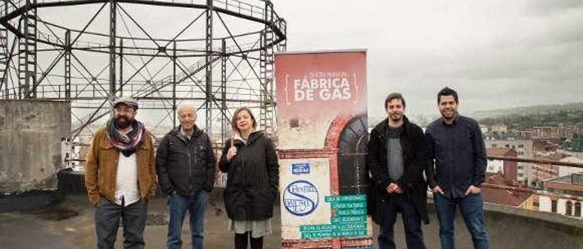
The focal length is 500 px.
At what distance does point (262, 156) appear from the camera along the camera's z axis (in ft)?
14.2

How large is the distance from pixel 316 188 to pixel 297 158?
337 millimetres

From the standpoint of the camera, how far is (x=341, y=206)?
4.64m

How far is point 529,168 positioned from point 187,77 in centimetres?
1671

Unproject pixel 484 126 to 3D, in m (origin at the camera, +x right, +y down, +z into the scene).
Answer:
(2.68, 0.03, 6.92)

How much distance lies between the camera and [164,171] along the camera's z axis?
4.54 meters

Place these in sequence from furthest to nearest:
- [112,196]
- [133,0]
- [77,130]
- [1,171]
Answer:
[77,130]
[133,0]
[1,171]
[112,196]

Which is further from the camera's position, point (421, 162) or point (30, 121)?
point (30, 121)

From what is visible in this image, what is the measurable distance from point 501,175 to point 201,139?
4.60 m

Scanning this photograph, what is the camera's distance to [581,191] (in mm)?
11477

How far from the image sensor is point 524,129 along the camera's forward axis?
1528 centimetres

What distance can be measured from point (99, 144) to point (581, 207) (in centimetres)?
542

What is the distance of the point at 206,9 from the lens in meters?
19.3

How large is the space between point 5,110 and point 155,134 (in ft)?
58.5

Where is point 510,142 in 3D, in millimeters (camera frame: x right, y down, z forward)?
(8434, 709, 19125)

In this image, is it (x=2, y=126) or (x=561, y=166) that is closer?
(x=561, y=166)

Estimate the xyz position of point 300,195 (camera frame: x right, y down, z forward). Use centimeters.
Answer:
(8, 66, 463)

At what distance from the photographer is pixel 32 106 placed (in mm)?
8719

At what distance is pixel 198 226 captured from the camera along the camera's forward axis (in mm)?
4762

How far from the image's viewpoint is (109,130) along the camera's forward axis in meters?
4.09

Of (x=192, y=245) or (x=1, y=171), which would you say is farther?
(x=1, y=171)

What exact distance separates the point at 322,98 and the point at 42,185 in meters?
6.34

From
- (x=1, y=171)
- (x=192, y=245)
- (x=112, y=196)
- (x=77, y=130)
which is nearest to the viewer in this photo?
(x=112, y=196)
